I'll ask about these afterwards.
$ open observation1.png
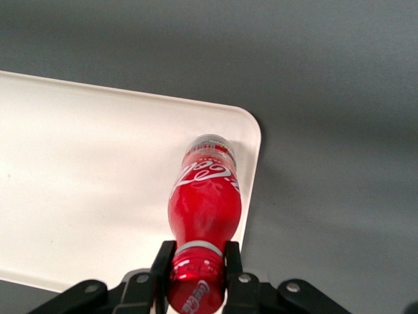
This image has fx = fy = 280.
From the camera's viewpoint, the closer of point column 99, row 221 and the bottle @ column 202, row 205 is the bottle @ column 202, row 205.
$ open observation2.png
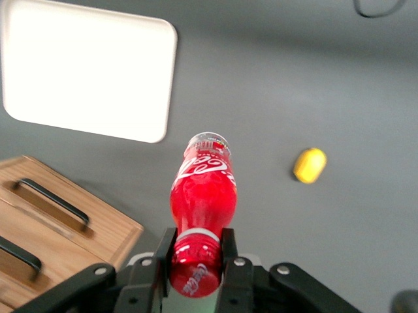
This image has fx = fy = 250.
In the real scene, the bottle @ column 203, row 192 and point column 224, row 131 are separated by 41.7 centimetres, point to point.
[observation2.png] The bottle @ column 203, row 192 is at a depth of 17.7 centimetres.
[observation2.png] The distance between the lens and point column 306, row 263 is 66.5 centimetres.
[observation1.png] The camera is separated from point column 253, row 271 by 33.5 centimetres.
